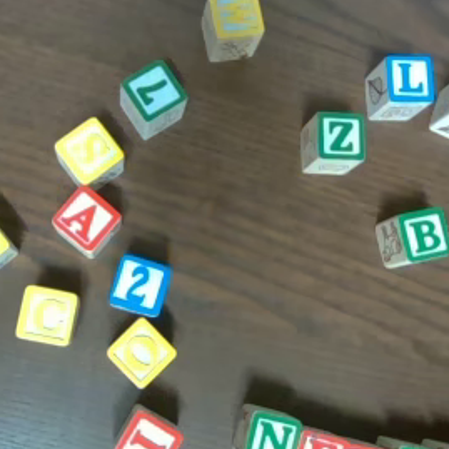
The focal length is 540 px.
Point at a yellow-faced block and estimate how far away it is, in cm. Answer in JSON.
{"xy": [142, 354], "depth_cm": 30.7}
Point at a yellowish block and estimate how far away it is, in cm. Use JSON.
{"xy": [87, 149], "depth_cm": 31.2}
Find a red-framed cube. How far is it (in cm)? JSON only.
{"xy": [87, 221], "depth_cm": 30.9}
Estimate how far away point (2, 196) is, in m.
0.34
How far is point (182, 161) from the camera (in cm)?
34.8
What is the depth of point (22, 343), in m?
0.33
